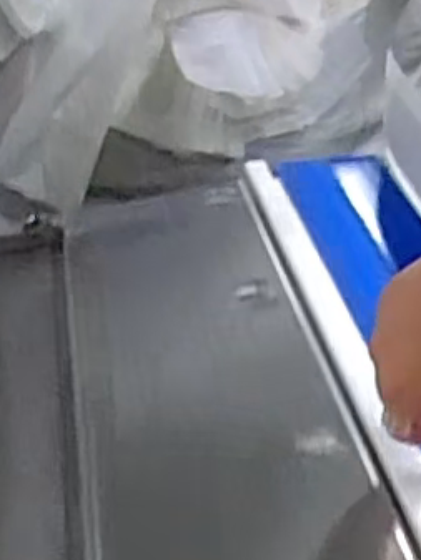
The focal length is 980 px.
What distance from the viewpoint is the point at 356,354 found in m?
0.687

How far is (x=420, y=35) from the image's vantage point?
1385mm

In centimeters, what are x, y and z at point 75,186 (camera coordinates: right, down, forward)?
(-18.5, -12.9, 138.7)

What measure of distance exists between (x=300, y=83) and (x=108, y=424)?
2.350 feet

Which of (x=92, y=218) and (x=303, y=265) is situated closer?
(x=303, y=265)

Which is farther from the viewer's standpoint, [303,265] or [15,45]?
[15,45]

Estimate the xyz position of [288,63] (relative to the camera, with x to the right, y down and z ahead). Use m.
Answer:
(0.103, -0.285, 1.286)

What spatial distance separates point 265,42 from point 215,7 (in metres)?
0.077

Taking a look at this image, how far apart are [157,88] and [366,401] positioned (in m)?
0.721

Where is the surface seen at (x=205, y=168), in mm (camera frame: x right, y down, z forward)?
(-6, -154, 1361)

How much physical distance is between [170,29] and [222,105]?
0.118m

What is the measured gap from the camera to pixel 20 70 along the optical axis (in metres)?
1.335

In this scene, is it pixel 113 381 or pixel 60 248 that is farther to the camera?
pixel 60 248

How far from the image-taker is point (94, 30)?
4.247 feet

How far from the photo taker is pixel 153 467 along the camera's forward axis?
2.245ft

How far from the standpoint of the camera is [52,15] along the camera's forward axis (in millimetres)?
1293

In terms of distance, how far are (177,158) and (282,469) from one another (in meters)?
0.741

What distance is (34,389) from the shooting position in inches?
28.66

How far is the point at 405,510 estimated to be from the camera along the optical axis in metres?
0.574

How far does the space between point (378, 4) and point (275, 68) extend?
0.169 m

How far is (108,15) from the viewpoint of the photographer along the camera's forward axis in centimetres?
129.8

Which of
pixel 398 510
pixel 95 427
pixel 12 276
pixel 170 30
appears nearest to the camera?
pixel 398 510

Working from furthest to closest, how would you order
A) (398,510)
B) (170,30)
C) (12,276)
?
(170,30), (12,276), (398,510)
